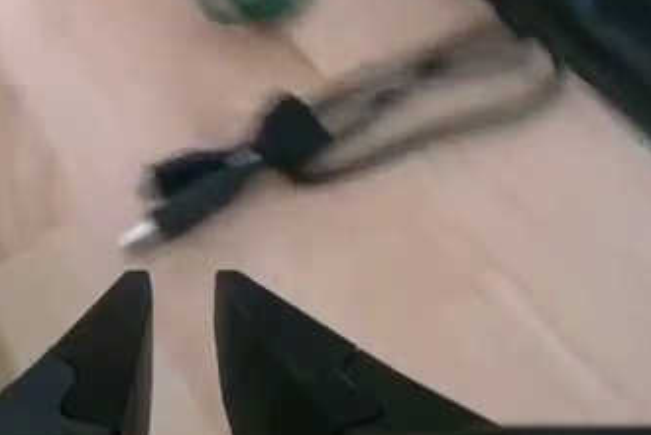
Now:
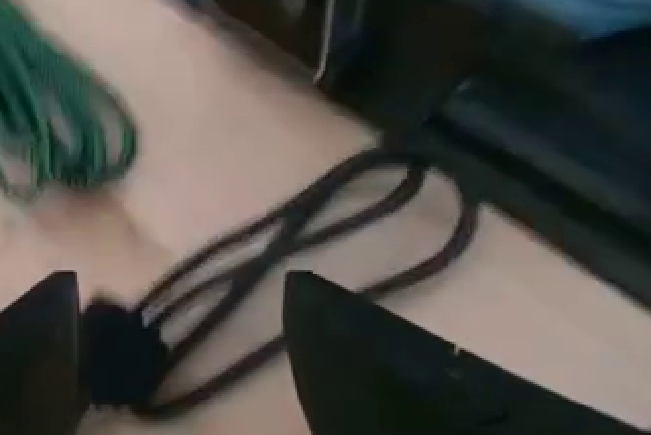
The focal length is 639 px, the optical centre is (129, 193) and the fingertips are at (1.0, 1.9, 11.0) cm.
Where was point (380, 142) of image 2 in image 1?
[500, 18]
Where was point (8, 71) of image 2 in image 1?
out of view
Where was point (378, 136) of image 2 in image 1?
[499, 14]
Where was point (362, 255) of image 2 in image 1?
[467, 98]
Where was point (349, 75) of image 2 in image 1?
out of view
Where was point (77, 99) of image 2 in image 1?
out of view
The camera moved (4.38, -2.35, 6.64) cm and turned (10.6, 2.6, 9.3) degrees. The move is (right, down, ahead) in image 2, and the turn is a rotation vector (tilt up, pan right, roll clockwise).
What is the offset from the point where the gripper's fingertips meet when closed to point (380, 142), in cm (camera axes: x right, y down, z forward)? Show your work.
Match in image 1: (500, 18)
Lens distortion: small
With the camera's turn undone = (500, 18) rotated by (-10.6, -2.6, -9.3) degrees = (427, 91)
Shift in y = 91 - 142 = -51 px
Pixels from centre = 91 - 193 = -102 px
Depth = (focal length * move down - pixels from centre * move ahead) / shift = (639 * (-2.35) - (-102) * 6.64) / (-51) = (-1501.65 - (-677.28)) / (-51) = -824.37 / (-51) = 16.2 cm
Right of the camera = (x - centre x) * depth / focal length = (380 - 129) * 16.2 / 639 = 6.4 cm
Down from the camera = (y - centre y) * depth / focal length = (142 - 193) * 16.2 / 639 = -1.3 cm
From the fingertips = (right, down, depth) - fingertips = (6.4, -1.3, 16.2) - (1.0, 1.9, 11.0) = (5.4, -3.2, 5.2) cm
Would closing now pinch that exact spot? no
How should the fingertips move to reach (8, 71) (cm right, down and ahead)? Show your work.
Match in image 1: out of view, so can't triangulate
Depth ≈ 19.4 cm
Right of the camera = (x - centre x) * depth / focal length = (8 - 129) * 19.4 / 639 = -3.7 cm
Down from the camera = (y - centre y) * depth / focal length = (71 - 193) * 19.4 / 639 = -3.7 cm
From the fingertips = (right, down, depth) - fingertips = (-3.7, -3.7, 19.4) - (1.0, 1.9, 11.0) = (-4.7, -5.6, 8.4) cm
Would closing now pinch that exact spot? no
